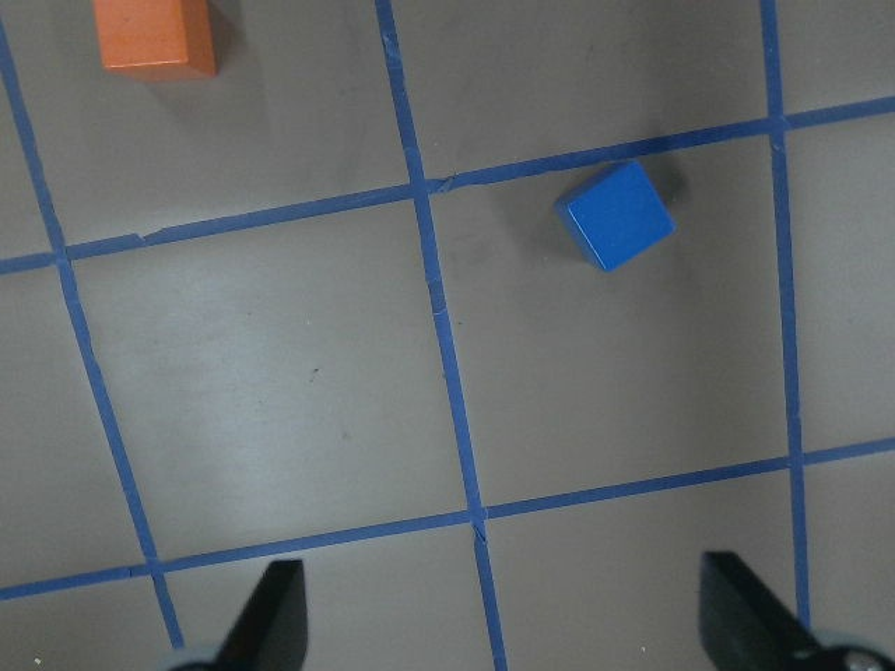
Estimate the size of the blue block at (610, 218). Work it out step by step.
Actual size: about 5.3 cm
Endpoints: (576, 240), (655, 191)
Size in the image = sqrt((655 - 576)^2 + (240 - 191)^2) = 93 px
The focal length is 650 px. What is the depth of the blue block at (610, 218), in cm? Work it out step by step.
Depth = focal length * actual size / size in the image = 650 * 5.3 / 93 = 37.0 cm
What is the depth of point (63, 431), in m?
0.47
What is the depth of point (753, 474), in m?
0.48
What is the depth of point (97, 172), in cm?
42.6
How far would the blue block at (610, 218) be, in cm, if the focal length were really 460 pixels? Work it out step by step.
Depth = focal length * actual size / size in the image = 460 * 5.3 / 93 = 26.2 cm
